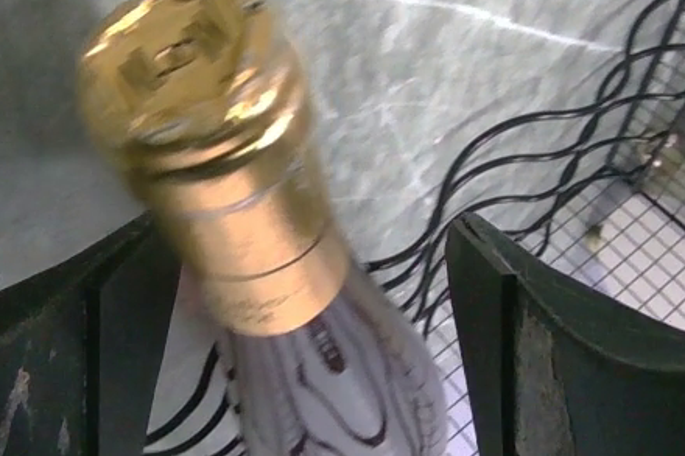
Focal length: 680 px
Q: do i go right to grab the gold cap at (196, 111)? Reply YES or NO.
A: NO
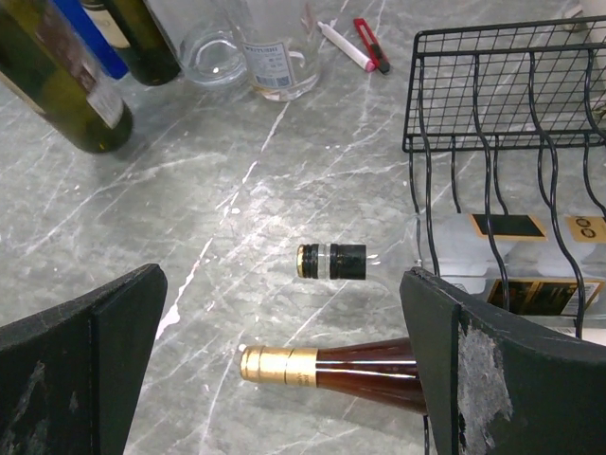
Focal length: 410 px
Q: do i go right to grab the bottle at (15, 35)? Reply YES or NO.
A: NO
